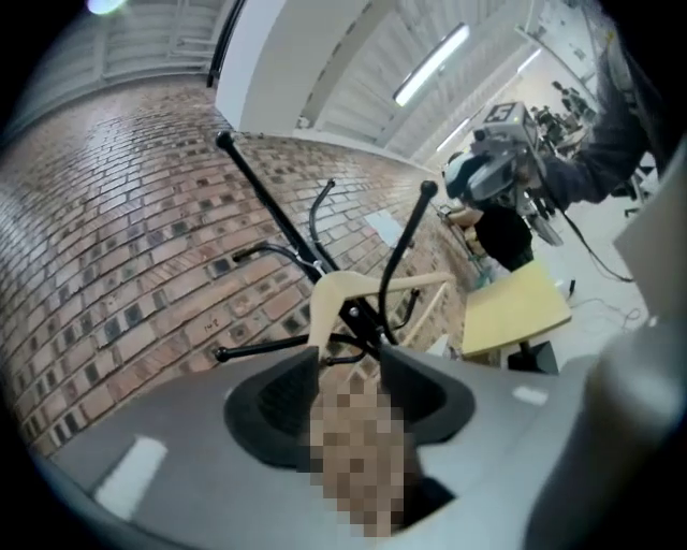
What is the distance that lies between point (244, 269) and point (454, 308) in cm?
116.4

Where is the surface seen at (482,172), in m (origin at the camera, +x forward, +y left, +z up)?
(0.157, -0.175, 0.131)

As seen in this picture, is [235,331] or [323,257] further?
[235,331]

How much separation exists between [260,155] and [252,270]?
66.8 cm

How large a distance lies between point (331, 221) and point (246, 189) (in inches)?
14.67

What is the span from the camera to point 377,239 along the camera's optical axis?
0.823 m

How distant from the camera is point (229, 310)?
1.125 feet

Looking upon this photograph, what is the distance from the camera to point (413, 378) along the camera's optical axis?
65mm

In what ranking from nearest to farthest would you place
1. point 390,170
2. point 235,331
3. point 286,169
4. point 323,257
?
point 323,257 < point 235,331 < point 286,169 < point 390,170

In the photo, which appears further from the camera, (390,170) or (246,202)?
(390,170)

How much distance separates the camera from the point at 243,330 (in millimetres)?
343

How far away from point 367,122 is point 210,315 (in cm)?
287.7

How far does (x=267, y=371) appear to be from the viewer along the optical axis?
0.055 meters

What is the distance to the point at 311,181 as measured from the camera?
2.538ft

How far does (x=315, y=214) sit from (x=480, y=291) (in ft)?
4.713

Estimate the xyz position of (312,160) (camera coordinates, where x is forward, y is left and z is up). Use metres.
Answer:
(0.896, 0.227, 0.705)

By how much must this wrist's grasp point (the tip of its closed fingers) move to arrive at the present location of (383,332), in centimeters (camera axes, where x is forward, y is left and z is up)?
(14.2, -4.9, -4.5)

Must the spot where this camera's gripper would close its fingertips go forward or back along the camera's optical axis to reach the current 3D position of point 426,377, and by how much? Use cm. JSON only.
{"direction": "back", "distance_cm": 5.2}

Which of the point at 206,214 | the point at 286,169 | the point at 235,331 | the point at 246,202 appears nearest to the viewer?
the point at 235,331

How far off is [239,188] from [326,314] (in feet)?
2.037

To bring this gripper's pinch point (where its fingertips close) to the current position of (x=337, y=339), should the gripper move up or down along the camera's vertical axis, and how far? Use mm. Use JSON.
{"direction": "down", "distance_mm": 55}

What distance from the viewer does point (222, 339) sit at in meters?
0.307

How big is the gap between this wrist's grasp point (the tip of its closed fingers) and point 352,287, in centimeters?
13.1

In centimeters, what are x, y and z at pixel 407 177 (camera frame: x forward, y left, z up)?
(204.8, -83.3, 134.4)

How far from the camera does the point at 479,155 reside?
0.556ft

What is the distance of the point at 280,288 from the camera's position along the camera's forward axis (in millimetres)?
444
